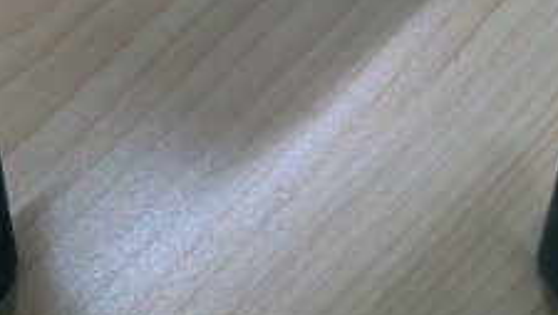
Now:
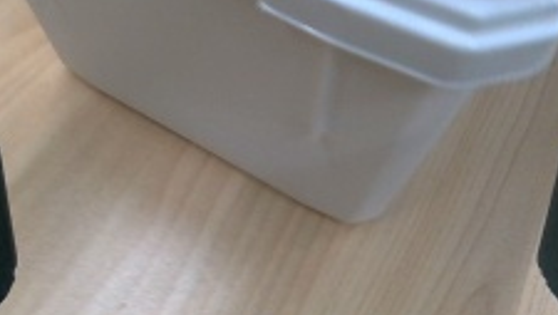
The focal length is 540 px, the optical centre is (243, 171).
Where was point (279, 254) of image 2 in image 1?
[255, 114]
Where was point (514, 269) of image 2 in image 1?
out of view
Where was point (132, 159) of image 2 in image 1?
out of view
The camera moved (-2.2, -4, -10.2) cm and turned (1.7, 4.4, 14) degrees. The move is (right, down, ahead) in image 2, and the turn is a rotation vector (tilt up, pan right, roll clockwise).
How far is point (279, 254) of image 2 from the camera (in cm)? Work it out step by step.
Match in image 1: (255, 114)
Lens distortion: small
Without the rotation = (255, 114) rotated by (-1.7, -4.4, -14) degrees = (202, 134)
Shift in y = 134 - 254 = -120 px
Pixels from centre = 134 - 171 = -37 px
Depth = (focal length × move down - pixels from centre × move ahead) / shift = (540 × (-4) - (-37) × (-10.2)) / (-120) = (-2160 - 377.4) / (-120) = -2537.4 / (-120) = 21.1 cm
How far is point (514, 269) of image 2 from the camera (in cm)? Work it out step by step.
Match in image 1: out of view, so can't triangulate
Depth by eye ≈ 20.8 cm
